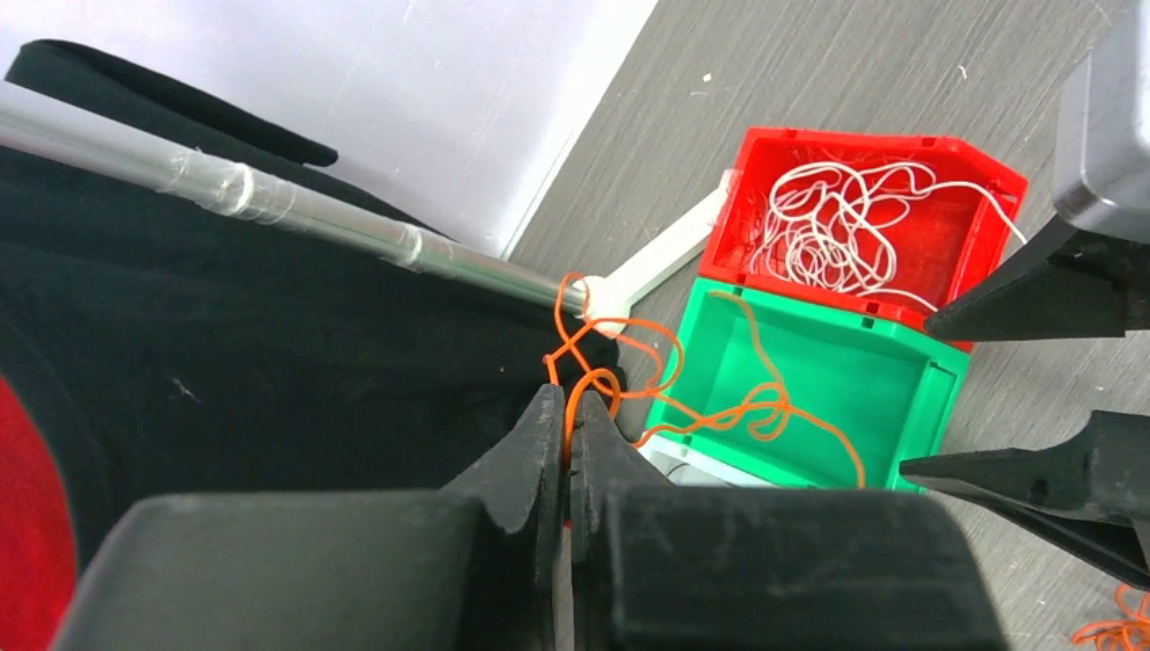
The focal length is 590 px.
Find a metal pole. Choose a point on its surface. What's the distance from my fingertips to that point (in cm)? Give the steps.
Where the fingertips would meet: pixel (565, 399), depth ≈ 14.9 cm
Metal pole: pixel (49, 129), depth ≈ 19.1 cm
Forward = object depth - fingertip depth = 19.1 - 14.9 = 4.2 cm
Right of the fingertips ≈ -17.1 cm
Down from the fingertips ≈ -8.4 cm
Total distance = √(forward² + right² + down²) = √(4.2² + (-17.1)² + (-8.4)²) = 19.5 cm
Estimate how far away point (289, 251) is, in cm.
33.4
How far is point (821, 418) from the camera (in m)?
0.442
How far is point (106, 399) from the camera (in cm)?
26.1
